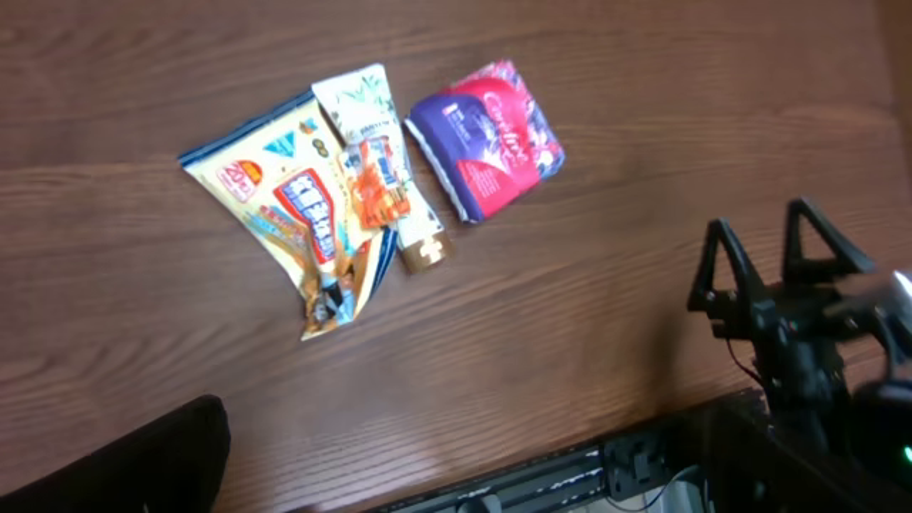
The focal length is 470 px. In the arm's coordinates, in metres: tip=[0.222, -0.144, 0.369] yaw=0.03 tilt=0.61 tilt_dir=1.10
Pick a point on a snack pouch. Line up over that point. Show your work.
Snack pouch: pixel (267, 170)
Where the gripper would land: (335, 319)
Gap right in the image ≈ -0.062 m
Gap up in the image ≈ 0.131 m
Image right, in the arm's axes = (cos(yaw), sin(yaw)) = (cos(0.03), sin(0.03)) = (1.000, 0.030)
Image up, in the arm's axes = (-sin(yaw), cos(yaw)) = (-0.030, 1.000)
Move = gap right × image right + gap up × image up = -0.062 × (1.000, 0.030) + 0.131 × (-0.030, 1.000) = (-0.066, 0.129) m
New position = tip + move = (0.222, -0.144) + (-0.066, 0.129) = (0.156, -0.015) m
Length of the move = √((-0.066)² + 0.129²) = 0.145 m
Already lined up (within 0.02 m)? 0.145 ≥ 0.02, so no
